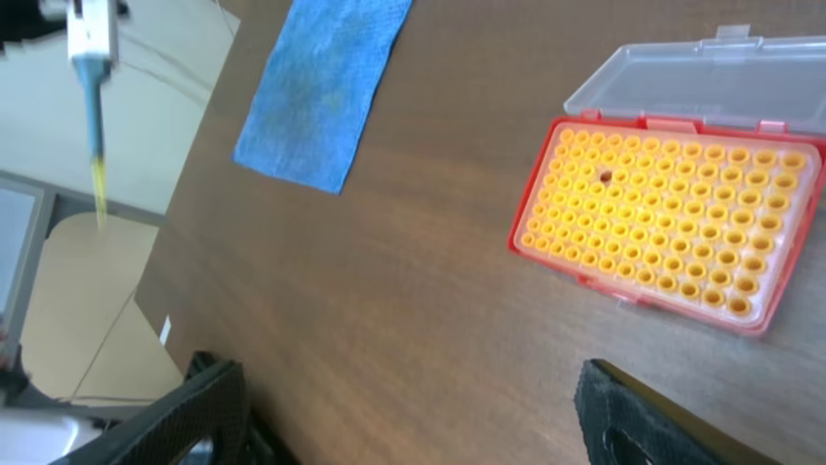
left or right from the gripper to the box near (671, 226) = Right.
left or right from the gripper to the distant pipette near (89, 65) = Left.
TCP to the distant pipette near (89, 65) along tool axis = 25 cm.
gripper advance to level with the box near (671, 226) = 10 cm.
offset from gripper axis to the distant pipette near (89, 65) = Left 24 cm / up 4 cm.
